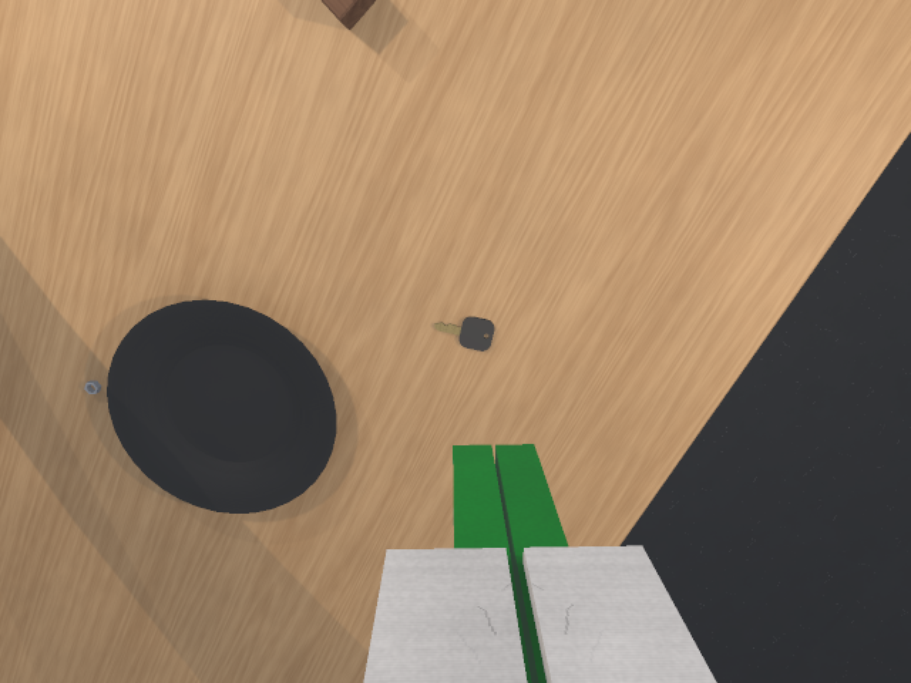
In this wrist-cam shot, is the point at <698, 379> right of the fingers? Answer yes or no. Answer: yes
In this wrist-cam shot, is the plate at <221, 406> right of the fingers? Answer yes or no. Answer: no
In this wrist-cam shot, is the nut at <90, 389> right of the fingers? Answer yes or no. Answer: no
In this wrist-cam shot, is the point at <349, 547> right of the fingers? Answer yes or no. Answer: no
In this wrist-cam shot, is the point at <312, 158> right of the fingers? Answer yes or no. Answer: no
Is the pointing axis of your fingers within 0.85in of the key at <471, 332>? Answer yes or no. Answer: no
